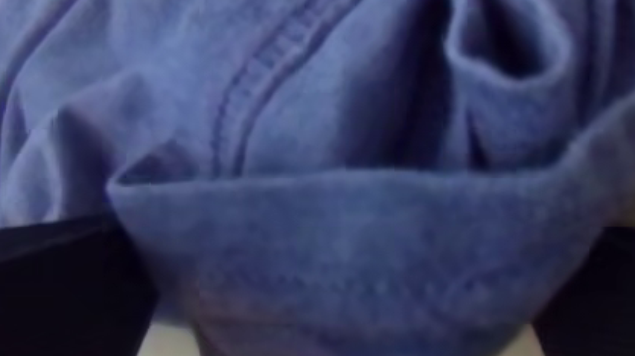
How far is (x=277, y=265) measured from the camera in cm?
7.9

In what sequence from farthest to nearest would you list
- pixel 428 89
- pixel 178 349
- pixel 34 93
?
pixel 178 349 > pixel 34 93 > pixel 428 89

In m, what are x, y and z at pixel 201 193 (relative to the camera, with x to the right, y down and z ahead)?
(-0.018, 0.003, 0.080)

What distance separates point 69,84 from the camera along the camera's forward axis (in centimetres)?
13.8

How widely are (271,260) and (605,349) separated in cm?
5.5

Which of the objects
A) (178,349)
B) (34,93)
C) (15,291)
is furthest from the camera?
(178,349)

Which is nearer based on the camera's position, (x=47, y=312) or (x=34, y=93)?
(x=47, y=312)

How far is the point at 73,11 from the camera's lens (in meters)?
0.15

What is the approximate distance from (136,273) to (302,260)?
33mm

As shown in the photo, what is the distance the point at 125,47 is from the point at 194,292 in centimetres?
7.7

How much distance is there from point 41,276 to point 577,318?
0.08 meters

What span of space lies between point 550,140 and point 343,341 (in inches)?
1.75

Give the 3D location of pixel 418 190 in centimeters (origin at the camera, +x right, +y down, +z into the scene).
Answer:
(1.3, 0.2, 6.9)

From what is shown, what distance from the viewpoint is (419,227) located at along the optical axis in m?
0.07

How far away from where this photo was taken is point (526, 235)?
67mm

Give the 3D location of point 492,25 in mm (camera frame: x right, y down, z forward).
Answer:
(28, -24, 78)

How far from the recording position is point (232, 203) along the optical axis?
79 millimetres

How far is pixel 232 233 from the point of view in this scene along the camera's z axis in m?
0.08

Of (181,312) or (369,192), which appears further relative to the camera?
(181,312)

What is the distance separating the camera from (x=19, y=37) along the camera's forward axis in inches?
6.61

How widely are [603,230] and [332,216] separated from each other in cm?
4.3

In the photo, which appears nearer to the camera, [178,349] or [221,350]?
[221,350]

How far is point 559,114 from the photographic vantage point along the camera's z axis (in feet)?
0.23
